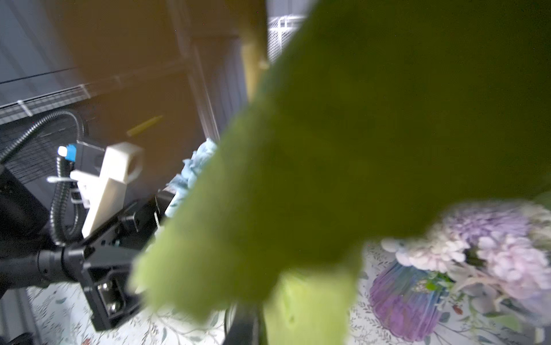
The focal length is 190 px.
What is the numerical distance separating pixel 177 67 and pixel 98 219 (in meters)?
0.703

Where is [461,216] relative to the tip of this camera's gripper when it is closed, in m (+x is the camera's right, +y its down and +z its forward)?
(0.196, -0.006, 0.096)

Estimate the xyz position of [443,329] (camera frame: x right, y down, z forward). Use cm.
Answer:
(34.0, 28.5, 36.6)

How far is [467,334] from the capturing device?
358 mm

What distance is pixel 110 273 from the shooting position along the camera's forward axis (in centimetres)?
15.6

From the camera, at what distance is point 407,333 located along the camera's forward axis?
34.0cm

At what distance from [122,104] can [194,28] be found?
0.353m

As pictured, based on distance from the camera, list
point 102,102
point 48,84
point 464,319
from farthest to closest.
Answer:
point 102,102 > point 48,84 > point 464,319

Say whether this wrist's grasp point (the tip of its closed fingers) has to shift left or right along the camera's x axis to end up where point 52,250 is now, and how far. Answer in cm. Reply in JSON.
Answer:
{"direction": "left", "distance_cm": 21.0}

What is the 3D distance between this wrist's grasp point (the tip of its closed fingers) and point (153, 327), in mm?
488

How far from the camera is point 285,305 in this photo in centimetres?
7.0

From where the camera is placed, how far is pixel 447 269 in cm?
20.5

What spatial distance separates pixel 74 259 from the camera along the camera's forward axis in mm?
169

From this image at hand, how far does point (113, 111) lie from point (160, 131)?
0.163 m

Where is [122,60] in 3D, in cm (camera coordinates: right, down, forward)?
(-44.2, -31.4, 60.0)

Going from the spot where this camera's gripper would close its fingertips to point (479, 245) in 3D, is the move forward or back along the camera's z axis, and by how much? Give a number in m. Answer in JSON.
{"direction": "forward", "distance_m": 0.079}

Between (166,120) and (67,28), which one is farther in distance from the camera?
(166,120)

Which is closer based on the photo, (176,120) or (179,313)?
(179,313)

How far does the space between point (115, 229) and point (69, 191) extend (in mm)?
55

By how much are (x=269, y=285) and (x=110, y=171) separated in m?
0.184

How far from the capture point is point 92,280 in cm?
15.0

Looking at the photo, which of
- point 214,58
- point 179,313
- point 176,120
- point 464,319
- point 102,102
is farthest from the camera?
point 176,120

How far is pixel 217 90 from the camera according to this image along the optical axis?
2.613ft

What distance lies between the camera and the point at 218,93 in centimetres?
79.9

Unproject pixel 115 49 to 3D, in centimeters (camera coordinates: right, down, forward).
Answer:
(-44.9, -33.3, 58.0)

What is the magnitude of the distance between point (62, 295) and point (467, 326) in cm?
91.1
